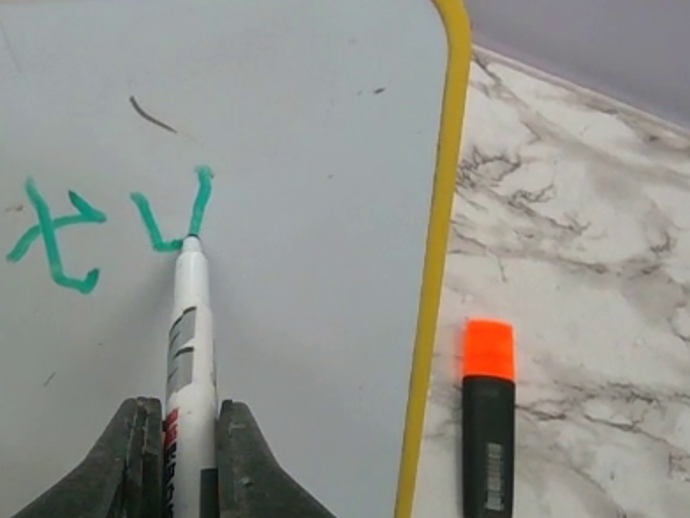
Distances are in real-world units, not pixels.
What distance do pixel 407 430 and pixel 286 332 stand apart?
5.9 centimetres

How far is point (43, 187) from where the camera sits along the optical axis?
0.554ft

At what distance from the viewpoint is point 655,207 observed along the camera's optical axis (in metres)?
0.515

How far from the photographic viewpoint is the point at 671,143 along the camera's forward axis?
54.6 cm

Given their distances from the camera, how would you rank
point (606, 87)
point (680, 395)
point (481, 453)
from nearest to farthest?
point (481, 453) → point (680, 395) → point (606, 87)

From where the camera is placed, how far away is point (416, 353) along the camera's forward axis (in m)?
0.230

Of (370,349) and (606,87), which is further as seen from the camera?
(606,87)

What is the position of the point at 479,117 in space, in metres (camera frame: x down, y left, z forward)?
(-0.088, -0.082, 0.510)

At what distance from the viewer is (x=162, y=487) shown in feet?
0.403

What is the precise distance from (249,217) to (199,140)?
0.024 metres

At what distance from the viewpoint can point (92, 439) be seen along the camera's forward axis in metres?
0.201

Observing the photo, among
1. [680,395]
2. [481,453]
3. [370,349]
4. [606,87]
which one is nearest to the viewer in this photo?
[370,349]

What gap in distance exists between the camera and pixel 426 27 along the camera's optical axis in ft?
0.624

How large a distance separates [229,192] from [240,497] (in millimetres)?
107

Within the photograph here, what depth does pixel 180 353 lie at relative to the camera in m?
0.152

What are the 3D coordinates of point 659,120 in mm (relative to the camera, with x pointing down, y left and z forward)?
(-90, -204, 553)

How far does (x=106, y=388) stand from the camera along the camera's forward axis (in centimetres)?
19.6

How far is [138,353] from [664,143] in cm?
44.6

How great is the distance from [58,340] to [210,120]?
6.7 cm

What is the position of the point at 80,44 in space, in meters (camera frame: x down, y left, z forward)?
(-0.046, 0.057, 0.160)

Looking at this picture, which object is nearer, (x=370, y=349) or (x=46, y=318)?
(x=46, y=318)

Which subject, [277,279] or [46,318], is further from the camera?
[277,279]

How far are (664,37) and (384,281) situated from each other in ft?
1.256
